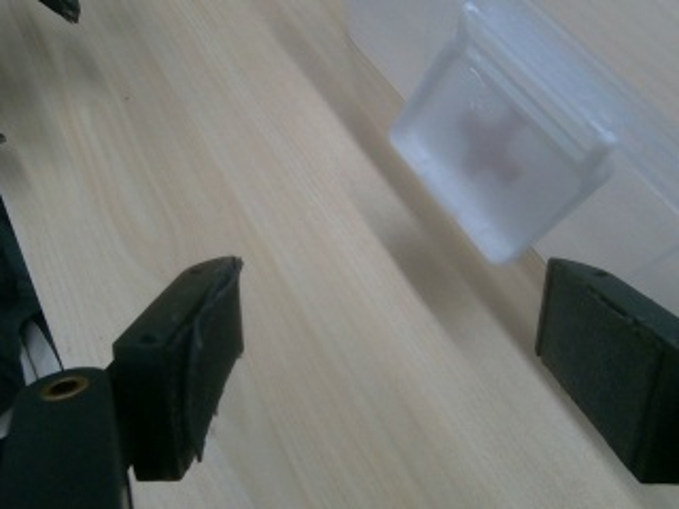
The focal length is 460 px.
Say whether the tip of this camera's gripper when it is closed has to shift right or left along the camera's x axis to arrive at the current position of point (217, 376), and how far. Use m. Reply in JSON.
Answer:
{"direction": "left", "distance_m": 0.033}

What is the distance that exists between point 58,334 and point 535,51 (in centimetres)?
23.4

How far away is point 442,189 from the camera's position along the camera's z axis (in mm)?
167

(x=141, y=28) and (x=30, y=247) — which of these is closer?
(x=30, y=247)

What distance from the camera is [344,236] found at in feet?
0.73

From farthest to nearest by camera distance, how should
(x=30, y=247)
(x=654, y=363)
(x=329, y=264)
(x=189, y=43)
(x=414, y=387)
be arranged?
1. (x=189, y=43)
2. (x=30, y=247)
3. (x=329, y=264)
4. (x=414, y=387)
5. (x=654, y=363)

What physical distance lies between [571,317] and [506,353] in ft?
0.38

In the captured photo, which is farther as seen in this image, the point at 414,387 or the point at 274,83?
the point at 274,83

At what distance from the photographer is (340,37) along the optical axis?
10.41 inches

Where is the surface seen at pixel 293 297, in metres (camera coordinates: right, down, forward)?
(-0.021, 0.020, 0.216)

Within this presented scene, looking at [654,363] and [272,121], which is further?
[272,121]

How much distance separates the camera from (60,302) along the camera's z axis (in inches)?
9.01

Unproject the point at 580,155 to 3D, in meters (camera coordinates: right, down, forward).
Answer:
(0.066, -0.027, 0.125)

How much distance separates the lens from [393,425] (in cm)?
19.3

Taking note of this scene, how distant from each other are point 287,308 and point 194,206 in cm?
7.5

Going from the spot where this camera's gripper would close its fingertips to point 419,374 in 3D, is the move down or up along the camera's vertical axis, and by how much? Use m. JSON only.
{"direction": "down", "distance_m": 0.045}

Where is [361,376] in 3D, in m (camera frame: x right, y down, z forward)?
(0.010, 0.053, 0.201)

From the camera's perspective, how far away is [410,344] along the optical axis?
203 mm

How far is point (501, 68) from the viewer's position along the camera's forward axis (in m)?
0.14

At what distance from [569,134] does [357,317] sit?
11.8 cm

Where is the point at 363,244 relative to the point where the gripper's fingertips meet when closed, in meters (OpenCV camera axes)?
(0.001, -0.011, 0.109)

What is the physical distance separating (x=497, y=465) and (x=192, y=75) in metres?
0.25

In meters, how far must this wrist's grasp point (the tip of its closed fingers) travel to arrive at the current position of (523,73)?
0.07

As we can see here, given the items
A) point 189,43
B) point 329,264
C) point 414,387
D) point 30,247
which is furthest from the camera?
point 189,43

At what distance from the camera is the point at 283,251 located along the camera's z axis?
8.83 inches

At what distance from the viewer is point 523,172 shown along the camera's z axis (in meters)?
0.15

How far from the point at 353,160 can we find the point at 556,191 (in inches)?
4.71
